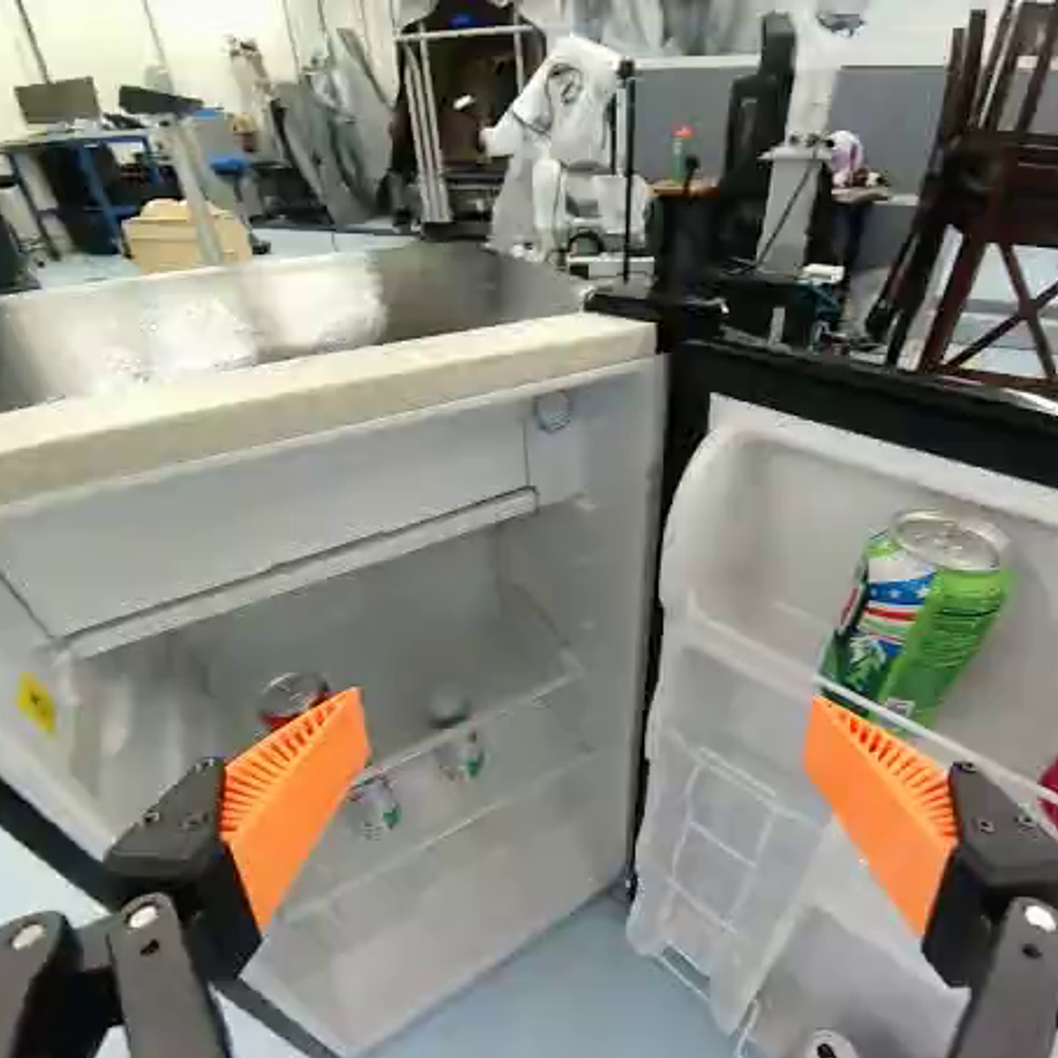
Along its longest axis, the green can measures 10.2 cm.
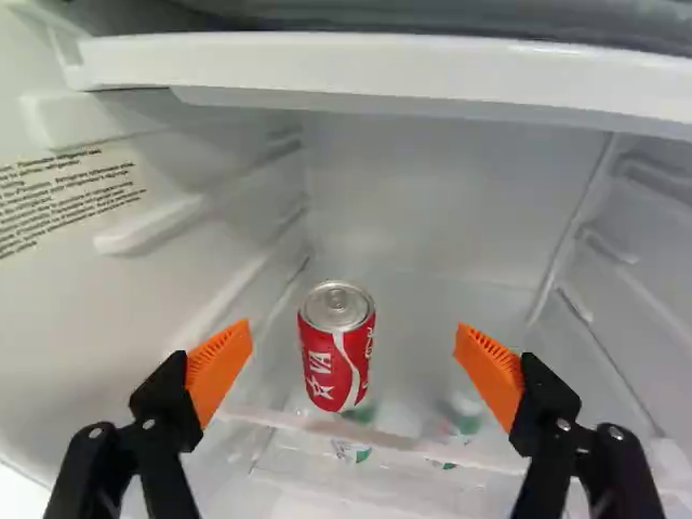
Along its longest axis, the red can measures 10.8 cm.
